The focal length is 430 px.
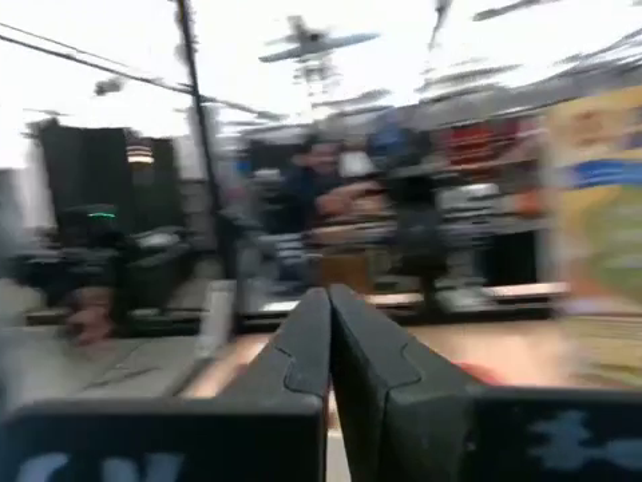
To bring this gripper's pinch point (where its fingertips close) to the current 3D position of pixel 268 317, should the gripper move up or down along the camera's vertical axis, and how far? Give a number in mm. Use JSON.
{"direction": "down", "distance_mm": 137}

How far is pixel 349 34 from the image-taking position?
4.03 m

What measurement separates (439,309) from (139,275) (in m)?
0.60

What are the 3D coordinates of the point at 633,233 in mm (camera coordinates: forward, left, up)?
(473, -316, 7)

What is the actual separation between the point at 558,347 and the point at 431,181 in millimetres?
284

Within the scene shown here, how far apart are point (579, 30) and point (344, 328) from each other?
4.96m

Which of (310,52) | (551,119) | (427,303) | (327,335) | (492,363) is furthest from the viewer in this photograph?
(310,52)

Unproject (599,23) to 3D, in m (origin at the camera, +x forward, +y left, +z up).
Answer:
(4.062, -2.433, 1.910)

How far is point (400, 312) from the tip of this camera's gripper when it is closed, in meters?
0.70

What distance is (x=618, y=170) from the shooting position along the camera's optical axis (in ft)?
1.54

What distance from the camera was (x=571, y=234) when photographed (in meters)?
0.52

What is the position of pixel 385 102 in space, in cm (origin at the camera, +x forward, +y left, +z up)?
(428.0, -61.3, 133.7)

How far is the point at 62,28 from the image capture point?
3.65 m

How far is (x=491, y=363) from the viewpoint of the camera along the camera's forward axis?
0.60 metres

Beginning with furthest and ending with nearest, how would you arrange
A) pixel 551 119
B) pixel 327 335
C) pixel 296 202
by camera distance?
pixel 296 202
pixel 551 119
pixel 327 335

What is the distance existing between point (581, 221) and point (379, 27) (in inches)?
158.25

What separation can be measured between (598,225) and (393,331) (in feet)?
1.65

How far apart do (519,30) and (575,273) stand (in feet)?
14.28

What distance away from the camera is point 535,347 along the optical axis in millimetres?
630

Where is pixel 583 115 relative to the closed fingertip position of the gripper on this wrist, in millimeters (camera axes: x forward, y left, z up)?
(373, -274, 150)

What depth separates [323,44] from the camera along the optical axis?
402.7 centimetres

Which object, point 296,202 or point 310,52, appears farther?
point 310,52

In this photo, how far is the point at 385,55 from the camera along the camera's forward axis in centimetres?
414.8

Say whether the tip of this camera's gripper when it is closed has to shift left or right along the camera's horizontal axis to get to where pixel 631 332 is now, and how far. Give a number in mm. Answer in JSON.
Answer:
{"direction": "right", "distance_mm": 329}

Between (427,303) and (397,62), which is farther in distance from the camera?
(397,62)

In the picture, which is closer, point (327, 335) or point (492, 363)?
point (327, 335)

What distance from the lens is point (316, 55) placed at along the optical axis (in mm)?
4052
